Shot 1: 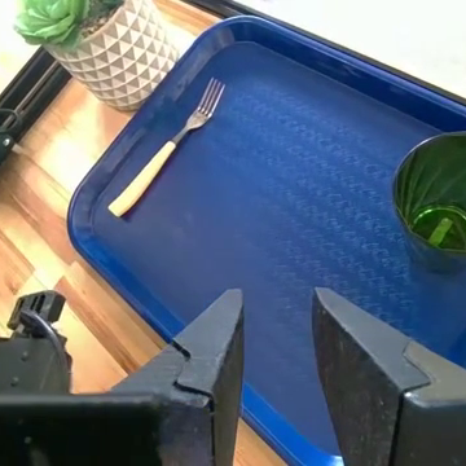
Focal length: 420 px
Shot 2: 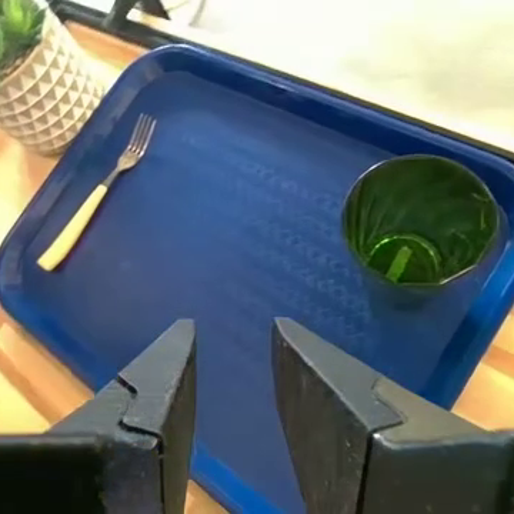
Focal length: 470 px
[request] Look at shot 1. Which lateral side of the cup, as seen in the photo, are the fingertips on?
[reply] left
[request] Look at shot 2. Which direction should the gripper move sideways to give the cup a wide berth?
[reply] left
